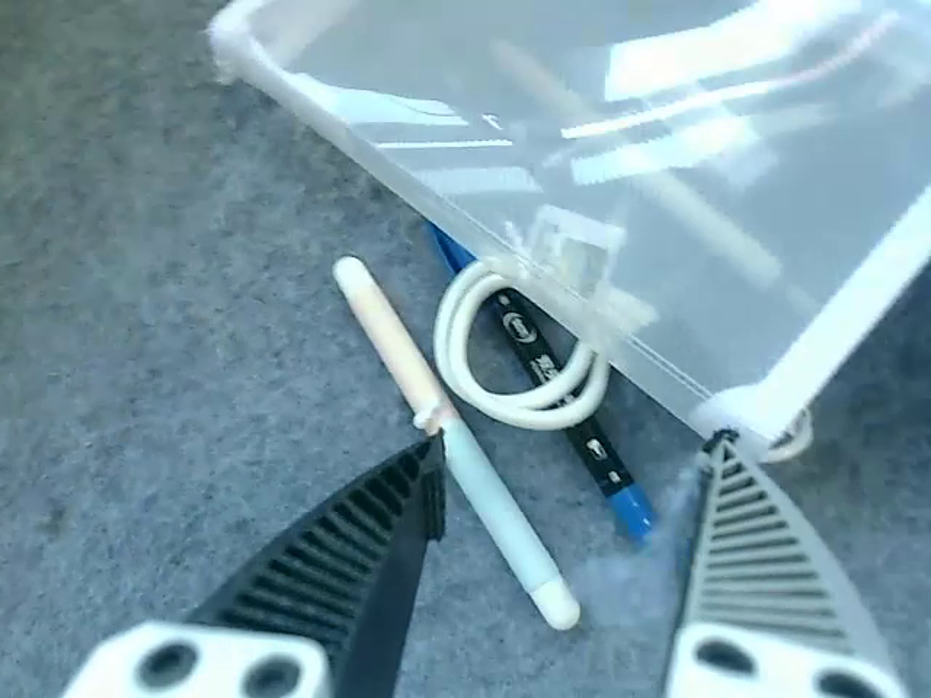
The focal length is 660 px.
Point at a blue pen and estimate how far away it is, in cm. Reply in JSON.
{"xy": [582, 441], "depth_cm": 19.8}
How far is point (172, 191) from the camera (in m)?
0.269
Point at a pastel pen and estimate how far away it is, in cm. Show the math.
Location: (502, 515)
Edges: (337, 262), (570, 627)
Apparent size = √((570 − 337)² + (627 − 262)²) = 433 px
Real size ≈ 13.9 cm
Distance = focal length × real size / apparent size = 660 × 13.9 / 433 = 21.2 cm
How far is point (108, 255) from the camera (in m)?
0.271
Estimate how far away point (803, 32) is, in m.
0.206
